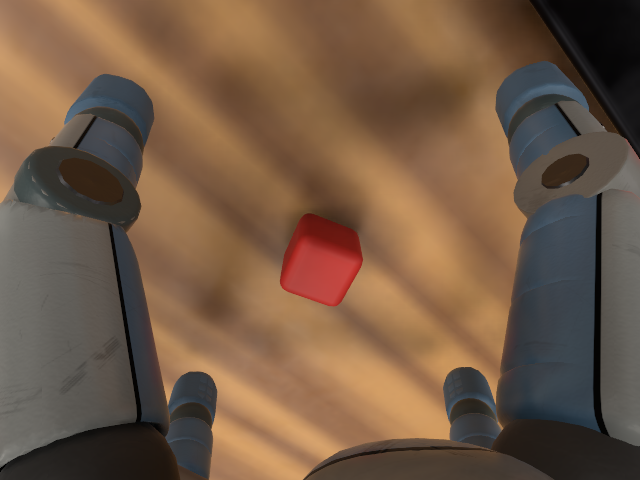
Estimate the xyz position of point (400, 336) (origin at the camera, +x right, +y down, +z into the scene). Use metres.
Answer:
(0.046, 0.055, 0.214)

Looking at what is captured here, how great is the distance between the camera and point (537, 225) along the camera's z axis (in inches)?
2.73

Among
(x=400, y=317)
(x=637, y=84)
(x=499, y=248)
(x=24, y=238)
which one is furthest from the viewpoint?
(x=400, y=317)

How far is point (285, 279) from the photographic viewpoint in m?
0.16

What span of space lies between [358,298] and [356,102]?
0.10 m

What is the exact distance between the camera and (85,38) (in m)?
0.14

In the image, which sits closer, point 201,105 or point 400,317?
point 201,105

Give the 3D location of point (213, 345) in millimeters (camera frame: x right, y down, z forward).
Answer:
(-61, 61, 217)

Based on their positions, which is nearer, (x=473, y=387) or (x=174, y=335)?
(x=473, y=387)

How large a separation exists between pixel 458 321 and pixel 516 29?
0.463 ft

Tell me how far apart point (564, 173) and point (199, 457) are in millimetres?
146

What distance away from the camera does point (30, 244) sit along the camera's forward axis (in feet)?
0.20

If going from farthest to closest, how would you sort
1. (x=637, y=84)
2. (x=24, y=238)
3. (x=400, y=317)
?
(x=400, y=317) → (x=637, y=84) → (x=24, y=238)

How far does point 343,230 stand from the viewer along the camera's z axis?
0.17 m

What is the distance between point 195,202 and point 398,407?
0.584 feet

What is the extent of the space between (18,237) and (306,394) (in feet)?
0.67

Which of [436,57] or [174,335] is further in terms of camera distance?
[174,335]

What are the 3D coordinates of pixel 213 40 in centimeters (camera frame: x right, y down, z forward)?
(-4.1, -7.6, 14.4)

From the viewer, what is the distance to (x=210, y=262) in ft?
0.63

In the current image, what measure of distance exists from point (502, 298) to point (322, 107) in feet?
0.45

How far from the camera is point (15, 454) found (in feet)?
0.14

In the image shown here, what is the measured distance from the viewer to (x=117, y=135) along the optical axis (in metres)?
0.09

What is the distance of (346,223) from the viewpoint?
18.1cm
